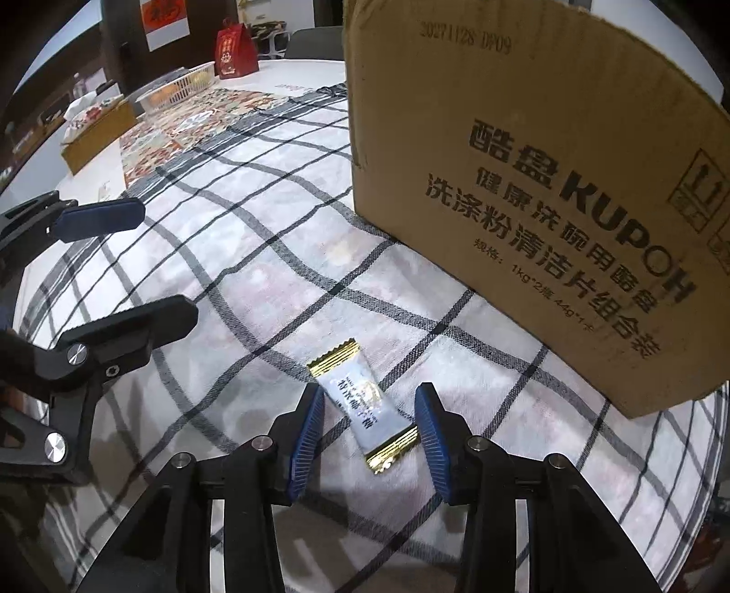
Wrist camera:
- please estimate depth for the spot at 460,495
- The depth is 6.5 cm.
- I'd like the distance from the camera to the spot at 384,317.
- Approximately 14.7 cm.
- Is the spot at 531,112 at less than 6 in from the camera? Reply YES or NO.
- YES
